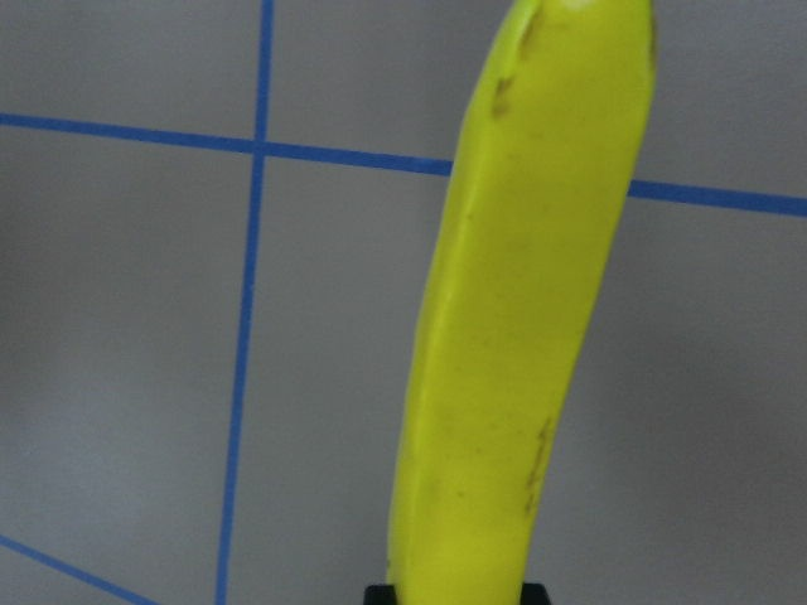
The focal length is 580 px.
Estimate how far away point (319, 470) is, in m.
0.432
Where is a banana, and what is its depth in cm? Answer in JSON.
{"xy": [556, 116], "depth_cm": 9.3}
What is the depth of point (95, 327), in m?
0.492
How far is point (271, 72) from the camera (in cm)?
41.2
